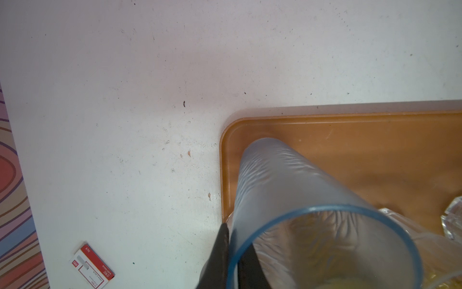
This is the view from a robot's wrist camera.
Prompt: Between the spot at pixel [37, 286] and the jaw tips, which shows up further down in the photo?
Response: The spot at pixel [37, 286]

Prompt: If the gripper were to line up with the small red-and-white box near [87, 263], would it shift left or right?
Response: Left

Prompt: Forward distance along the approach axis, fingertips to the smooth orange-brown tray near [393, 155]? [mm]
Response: 96 mm

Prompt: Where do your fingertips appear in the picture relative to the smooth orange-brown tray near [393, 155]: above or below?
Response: Below

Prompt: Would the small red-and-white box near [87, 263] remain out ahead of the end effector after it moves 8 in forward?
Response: No

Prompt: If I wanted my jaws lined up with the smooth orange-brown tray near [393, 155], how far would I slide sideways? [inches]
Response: Right 7 in

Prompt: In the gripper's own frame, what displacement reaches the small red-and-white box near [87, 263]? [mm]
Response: Left 241 mm, down 203 mm and forward 98 mm

